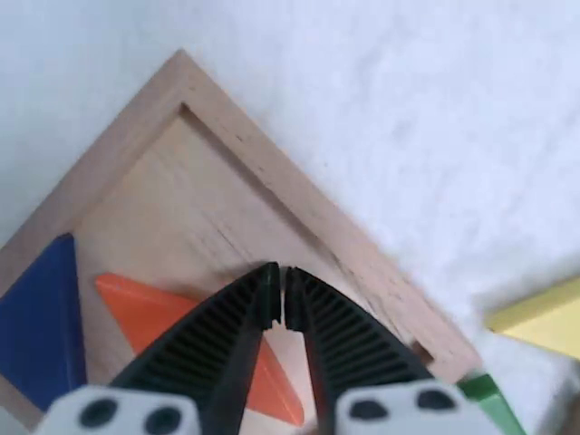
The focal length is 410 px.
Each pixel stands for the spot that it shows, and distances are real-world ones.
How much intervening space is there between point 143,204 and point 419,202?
8.6cm

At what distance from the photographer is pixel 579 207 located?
0.409ft

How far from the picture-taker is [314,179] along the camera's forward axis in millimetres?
129

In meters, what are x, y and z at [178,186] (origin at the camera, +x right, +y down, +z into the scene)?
(-0.033, -0.008, 0.128)

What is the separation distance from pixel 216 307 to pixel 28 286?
69 millimetres

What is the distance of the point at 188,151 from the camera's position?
127mm

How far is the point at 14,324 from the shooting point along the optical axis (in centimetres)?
13.5

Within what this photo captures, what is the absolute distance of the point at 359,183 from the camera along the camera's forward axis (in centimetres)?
12.8

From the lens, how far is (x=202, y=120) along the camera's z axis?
12.6 centimetres

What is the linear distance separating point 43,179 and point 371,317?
110 mm

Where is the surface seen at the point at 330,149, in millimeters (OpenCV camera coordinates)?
(14, -19, 127)

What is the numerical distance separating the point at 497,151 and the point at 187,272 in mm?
103

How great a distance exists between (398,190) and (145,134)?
80 mm

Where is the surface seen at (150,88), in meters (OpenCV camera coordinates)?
(-0.041, -0.038, 0.126)

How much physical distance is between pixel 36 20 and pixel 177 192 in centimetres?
6.7

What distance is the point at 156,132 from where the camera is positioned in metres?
0.127

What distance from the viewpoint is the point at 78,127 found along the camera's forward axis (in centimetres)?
13.0

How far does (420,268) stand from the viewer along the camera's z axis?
0.432ft
